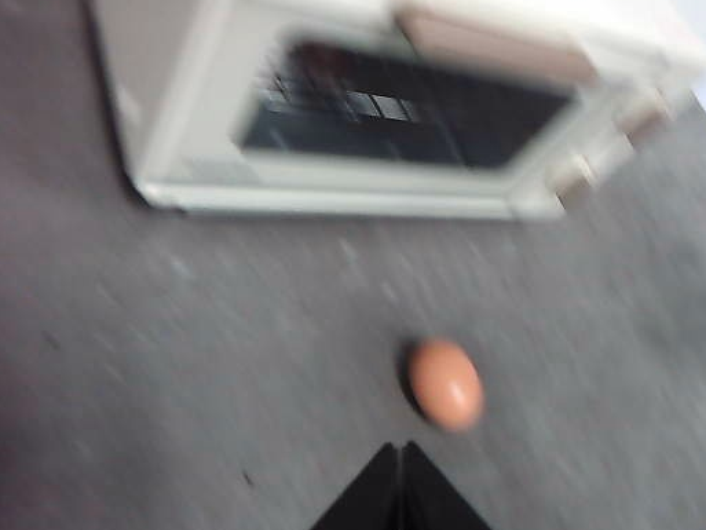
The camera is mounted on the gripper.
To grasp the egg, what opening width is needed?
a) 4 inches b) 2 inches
b) 2 inches
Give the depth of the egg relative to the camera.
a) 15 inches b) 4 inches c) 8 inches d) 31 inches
a) 15 inches
